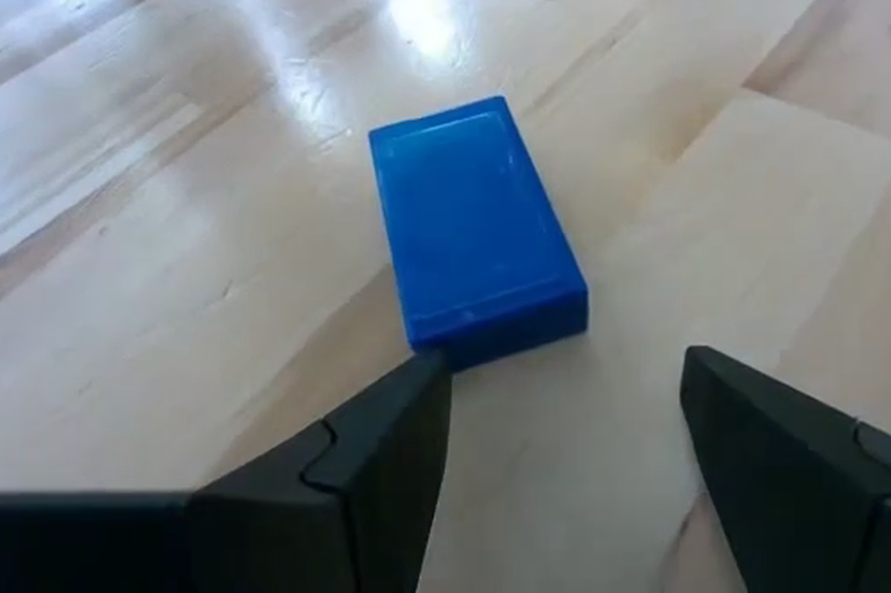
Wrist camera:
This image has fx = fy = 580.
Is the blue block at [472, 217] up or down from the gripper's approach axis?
Move up.
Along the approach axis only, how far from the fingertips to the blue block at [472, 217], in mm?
Approx. 21 mm.
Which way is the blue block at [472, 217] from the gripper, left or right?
Left, judging by the image.
